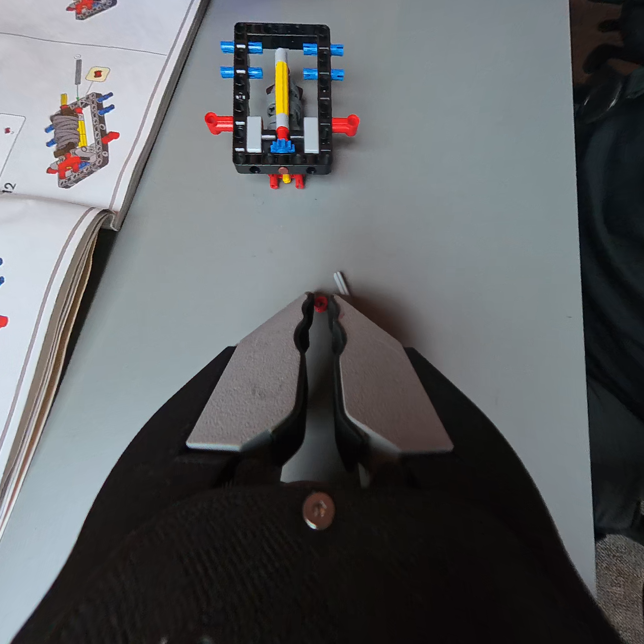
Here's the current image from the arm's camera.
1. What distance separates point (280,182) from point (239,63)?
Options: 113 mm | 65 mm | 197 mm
65 mm
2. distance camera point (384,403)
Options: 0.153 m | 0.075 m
0.075 m
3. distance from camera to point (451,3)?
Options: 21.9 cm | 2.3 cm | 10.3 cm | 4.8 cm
21.9 cm
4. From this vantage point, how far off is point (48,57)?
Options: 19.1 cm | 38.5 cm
19.1 cm
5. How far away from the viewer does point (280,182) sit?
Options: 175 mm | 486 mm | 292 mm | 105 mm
175 mm
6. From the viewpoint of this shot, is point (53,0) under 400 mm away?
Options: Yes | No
Yes
